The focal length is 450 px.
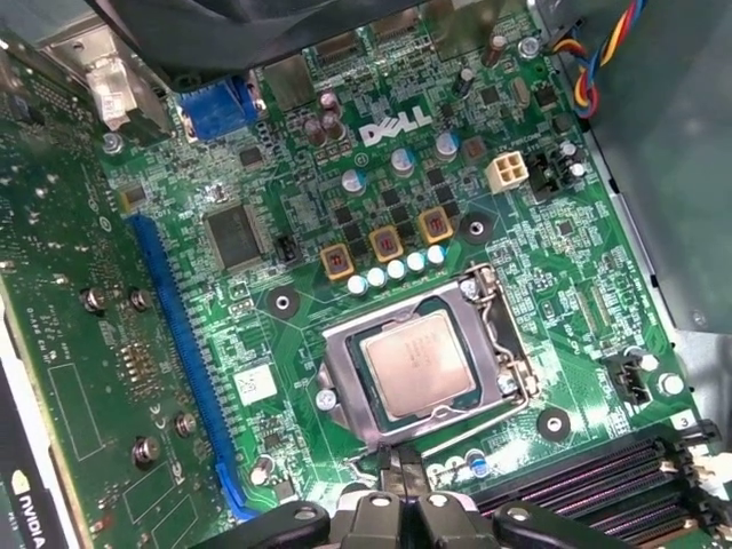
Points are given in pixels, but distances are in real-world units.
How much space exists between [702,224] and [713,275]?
0.017 m

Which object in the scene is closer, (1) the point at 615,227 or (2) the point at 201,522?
(2) the point at 201,522

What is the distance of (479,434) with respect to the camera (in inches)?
6.29

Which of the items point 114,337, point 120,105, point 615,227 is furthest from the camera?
point 615,227

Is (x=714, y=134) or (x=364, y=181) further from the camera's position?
(x=364, y=181)

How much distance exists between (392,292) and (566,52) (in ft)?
0.332

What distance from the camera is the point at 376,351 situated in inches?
6.17

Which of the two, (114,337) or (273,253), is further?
(273,253)

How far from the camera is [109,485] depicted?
0.330 ft

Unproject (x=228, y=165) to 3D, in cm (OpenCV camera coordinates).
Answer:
(-5.1, -4.2, 16.7)

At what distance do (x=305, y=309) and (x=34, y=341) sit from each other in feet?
0.275

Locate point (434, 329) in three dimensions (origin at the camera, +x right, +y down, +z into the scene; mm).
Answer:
(23, 17, 157)

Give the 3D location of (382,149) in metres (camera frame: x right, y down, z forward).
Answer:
(0.006, -0.048, 0.166)

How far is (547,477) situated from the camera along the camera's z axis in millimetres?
156

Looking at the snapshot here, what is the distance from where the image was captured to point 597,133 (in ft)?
0.562

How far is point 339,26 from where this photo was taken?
11.9cm

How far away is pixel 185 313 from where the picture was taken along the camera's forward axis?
164mm

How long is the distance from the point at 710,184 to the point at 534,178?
0.168 feet

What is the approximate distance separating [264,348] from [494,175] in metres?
0.101

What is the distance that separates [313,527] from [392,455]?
62 millimetres

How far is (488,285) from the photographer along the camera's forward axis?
16.1cm

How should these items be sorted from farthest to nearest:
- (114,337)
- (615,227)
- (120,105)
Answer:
(615,227) → (120,105) → (114,337)

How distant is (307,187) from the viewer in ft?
0.545
